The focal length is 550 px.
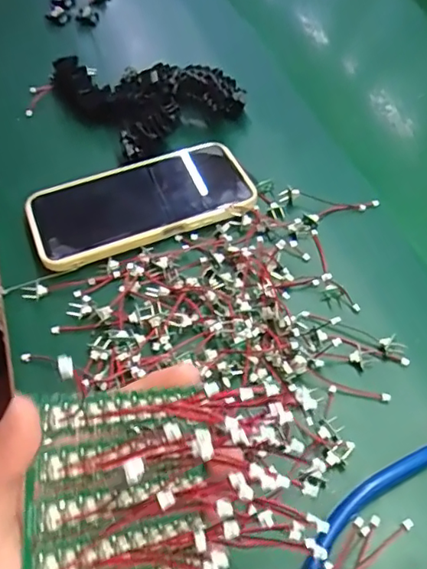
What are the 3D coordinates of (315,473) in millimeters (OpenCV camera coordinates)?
(56, 104, 298)

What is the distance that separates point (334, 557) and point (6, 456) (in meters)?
0.182

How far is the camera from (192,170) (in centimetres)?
44.0

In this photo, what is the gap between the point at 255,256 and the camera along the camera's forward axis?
1.293ft

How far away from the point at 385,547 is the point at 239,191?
263 mm

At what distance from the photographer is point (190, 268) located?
1.297 feet

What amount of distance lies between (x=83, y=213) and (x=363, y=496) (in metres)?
0.284

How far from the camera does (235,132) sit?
516mm

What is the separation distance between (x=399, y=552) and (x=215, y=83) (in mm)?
382

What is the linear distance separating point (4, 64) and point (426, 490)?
77.7 cm

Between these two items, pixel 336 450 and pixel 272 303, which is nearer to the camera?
pixel 336 450

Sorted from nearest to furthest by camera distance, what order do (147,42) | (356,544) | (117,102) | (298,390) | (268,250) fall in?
(356,544) < (298,390) < (268,250) < (117,102) < (147,42)

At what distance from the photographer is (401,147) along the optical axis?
93.2 cm

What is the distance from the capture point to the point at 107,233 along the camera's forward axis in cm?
40.3

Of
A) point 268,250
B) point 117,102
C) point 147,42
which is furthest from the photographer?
point 147,42

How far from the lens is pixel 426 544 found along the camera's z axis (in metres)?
0.284

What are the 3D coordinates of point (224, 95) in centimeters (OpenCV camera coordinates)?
(1.0, -16.9, 48.7)

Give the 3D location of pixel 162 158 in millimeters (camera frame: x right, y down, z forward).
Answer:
(-43, -105, 455)

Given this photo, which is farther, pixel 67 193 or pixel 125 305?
pixel 67 193

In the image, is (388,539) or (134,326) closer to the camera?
(388,539)

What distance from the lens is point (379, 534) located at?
28.7 cm

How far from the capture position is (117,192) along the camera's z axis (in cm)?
44.5

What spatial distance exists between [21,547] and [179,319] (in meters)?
0.187
